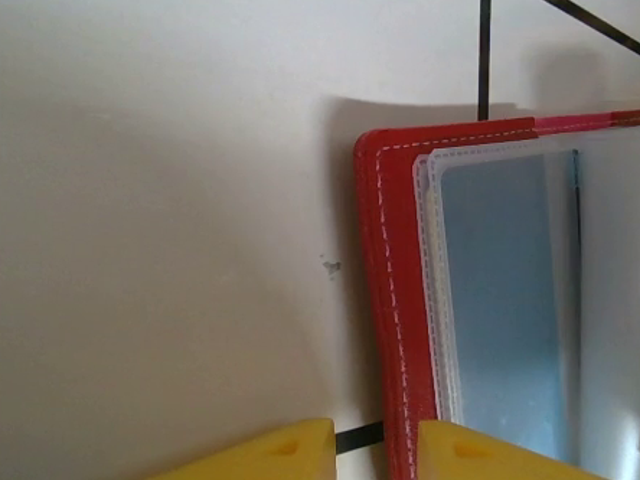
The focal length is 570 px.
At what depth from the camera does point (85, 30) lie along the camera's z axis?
7.4 centimetres

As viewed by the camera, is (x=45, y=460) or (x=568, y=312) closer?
(x=45, y=460)

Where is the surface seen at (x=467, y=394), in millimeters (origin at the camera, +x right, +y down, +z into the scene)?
(28, 30, 108)

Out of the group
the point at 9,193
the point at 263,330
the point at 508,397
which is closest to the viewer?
the point at 9,193

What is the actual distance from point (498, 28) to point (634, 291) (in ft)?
0.221

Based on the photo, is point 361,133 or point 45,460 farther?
point 361,133

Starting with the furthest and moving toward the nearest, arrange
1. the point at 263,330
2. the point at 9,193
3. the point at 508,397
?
the point at 508,397 > the point at 263,330 > the point at 9,193

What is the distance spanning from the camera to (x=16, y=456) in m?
0.071

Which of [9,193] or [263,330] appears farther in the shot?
[263,330]

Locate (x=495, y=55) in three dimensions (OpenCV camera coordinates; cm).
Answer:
(4.0, -4.2, 12.7)

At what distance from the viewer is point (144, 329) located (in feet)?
0.262

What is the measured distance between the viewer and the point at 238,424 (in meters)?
0.089

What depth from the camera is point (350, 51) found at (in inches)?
3.96

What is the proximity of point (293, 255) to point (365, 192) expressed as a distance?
16 mm

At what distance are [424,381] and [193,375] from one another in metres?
0.041

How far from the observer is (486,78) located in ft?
0.411

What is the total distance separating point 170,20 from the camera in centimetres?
8.1

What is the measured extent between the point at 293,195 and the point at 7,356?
0.046 m

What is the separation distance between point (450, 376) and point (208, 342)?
4.6 centimetres

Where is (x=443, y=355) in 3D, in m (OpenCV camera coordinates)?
(0.023, 0.021, 0.103)

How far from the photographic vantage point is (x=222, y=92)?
8.6 cm

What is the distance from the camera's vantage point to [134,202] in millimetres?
79

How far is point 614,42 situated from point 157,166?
0.147 meters
